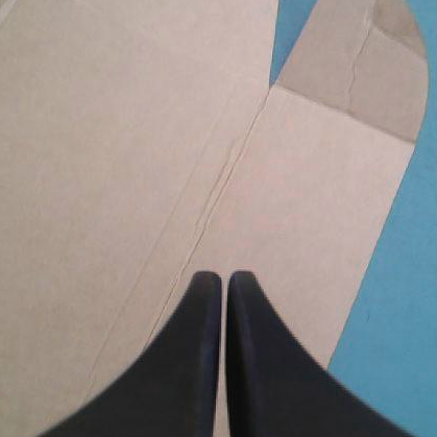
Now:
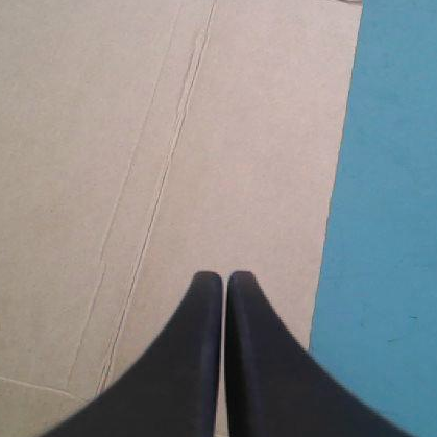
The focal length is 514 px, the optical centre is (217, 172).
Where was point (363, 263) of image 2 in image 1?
out of view
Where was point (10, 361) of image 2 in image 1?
out of view
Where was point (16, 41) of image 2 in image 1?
[52, 119]
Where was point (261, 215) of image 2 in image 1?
hidden
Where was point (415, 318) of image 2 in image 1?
out of view
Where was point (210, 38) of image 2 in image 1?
[247, 150]
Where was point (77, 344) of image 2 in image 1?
out of view
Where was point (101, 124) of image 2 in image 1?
[120, 228]
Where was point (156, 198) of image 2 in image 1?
hidden
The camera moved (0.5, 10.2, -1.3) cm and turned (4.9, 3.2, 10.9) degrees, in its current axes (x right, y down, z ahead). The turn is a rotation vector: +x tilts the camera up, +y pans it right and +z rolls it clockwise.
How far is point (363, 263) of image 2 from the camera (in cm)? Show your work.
Same point in image 1: out of view, so can't triangulate
Estimated depth ≈ 28.7 cm
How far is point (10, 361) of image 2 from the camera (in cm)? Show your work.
Same point in image 1: out of view, so can't triangulate
Estimated depth ≈ 26.4 cm
